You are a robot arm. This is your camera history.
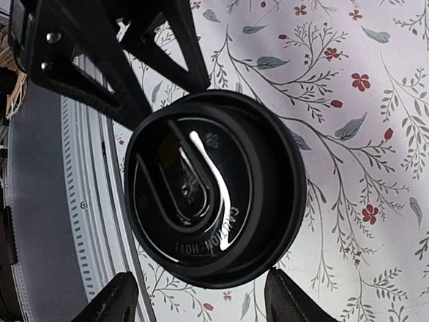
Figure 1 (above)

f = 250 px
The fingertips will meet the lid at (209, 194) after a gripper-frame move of 0.004 meters right, 0.036 meters up and 0.014 meters forward.
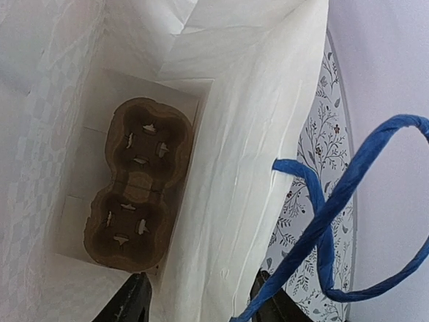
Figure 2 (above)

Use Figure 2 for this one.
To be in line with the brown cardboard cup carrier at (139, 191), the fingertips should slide 0.070 meters left.
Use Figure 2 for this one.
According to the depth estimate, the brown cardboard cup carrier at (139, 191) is 0.298 meters from the camera.
